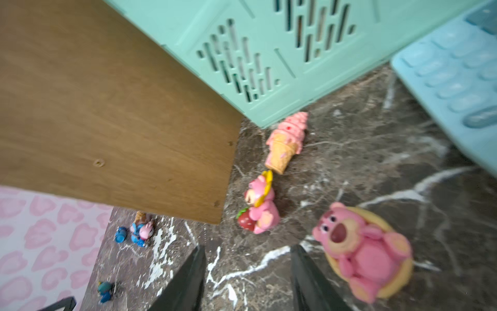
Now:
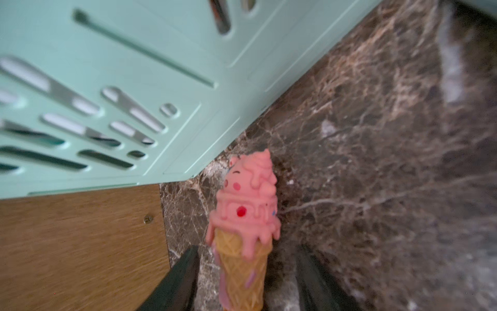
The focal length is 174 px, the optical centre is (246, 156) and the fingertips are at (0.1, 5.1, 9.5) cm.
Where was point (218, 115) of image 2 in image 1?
[292, 93]
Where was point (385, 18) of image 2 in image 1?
[374, 74]
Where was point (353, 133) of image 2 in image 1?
[346, 115]
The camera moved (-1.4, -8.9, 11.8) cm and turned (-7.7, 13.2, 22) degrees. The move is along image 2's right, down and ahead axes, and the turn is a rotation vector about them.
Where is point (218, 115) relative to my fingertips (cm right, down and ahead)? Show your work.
Same point in image 1: (292, 93)
Lens distortion: small, but non-square pixels can throw off triangulation
Depth by eye ~ 9.2 cm
Right of the camera ~ -1.5 cm
Down from the camera ~ -2.0 cm
From the fingertips = (right, down, depth) - fingertips = (-1.5, -2.0, 9.2) - (0.1, 5.1, 9.5) = (-1.6, -7.1, -0.3) cm
Between the fingers? no
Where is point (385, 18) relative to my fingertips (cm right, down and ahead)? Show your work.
Same point in image 1: (374, 74)
Lens distortion: small
Without the rotation = (374, 74) rotated by (7.7, -13.2, -22) degrees = (288, 20)
Shift in x = 288 - 385 = -97 px
Pixels from centre = 288 - 246 = 42 px
Depth = (focal length * move right - pixels from centre * move ahead) / shift = (174 * (-1.4) - 42 * 11.8) / (-97) = (-243.6 - 495.6) / (-97) = -739.2 / (-97) = 7.6 cm
Right of the camera ~ 6.1 cm
Down from the camera ~ -5.6 cm
From the fingertips = (right, down, depth) - fingertips = (6.1, -5.6, 7.6) - (0.1, 5.1, 9.5) = (6.0, -10.7, -1.9) cm
Between the fingers? no
